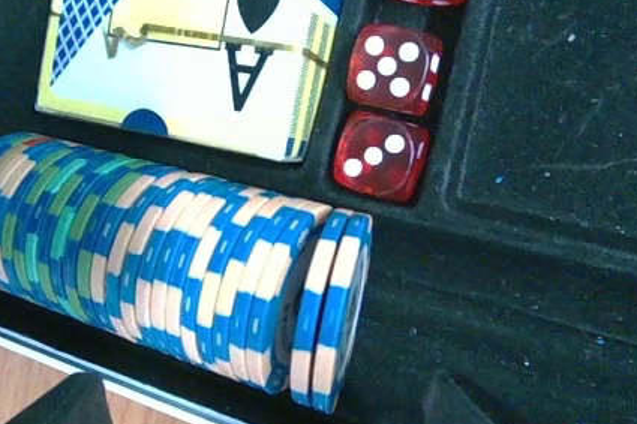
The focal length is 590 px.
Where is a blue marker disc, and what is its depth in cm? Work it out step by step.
Location: (349, 268)
Opposite edges: (321, 411), (359, 214)
Size in the image = √((359 - 321)² + (411 - 214)²) = 201 px
Actual size ≈ 3.7 cm
Distance from the camera = focal length · actual size / size in the image = 590 · 3.7 / 201 = 10.9 cm
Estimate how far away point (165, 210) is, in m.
0.12
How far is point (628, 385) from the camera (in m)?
0.12
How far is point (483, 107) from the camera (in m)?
0.12
